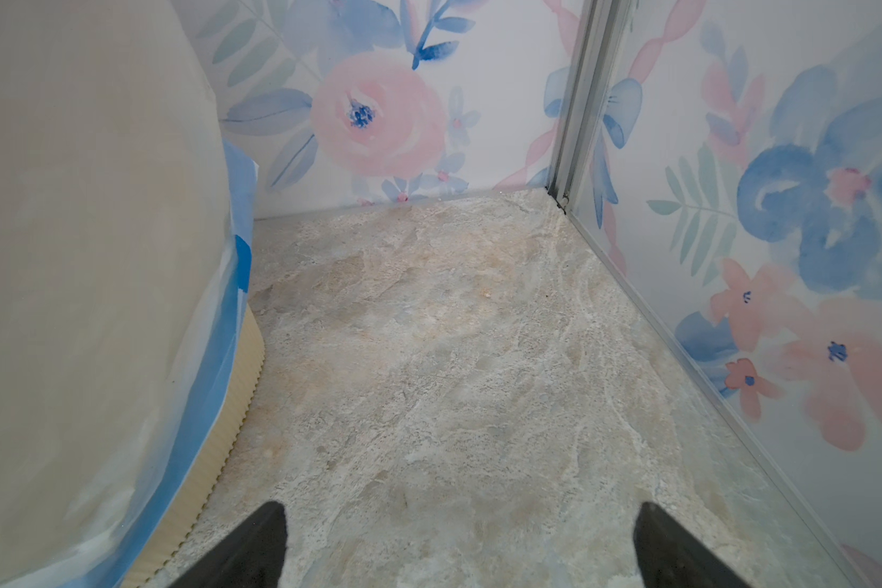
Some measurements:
[request] From the tips of the fingers, how far is it to the cream bag-lined bin seen at (87, 274)? Use a full sentence.
[reply] The cream bag-lined bin seen at (87, 274) lies roughly 14.5 cm from the fingertips.
